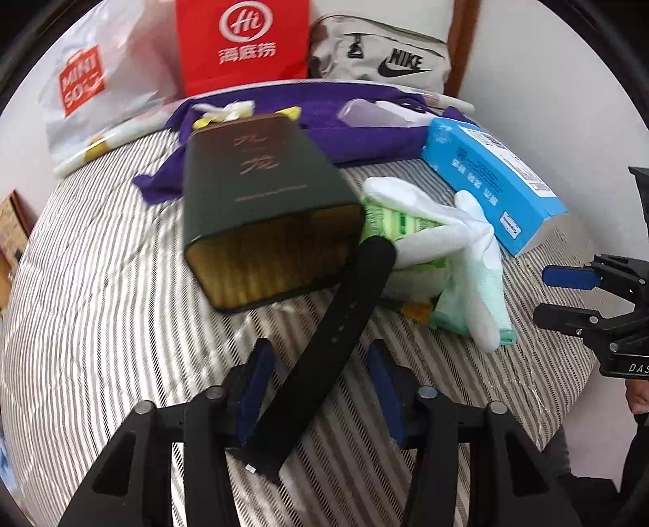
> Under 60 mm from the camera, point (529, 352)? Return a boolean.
False
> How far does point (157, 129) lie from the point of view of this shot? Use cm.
26
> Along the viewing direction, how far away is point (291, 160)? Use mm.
110
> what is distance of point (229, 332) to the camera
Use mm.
128
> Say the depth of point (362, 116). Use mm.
258
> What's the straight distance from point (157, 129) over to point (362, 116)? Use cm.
30
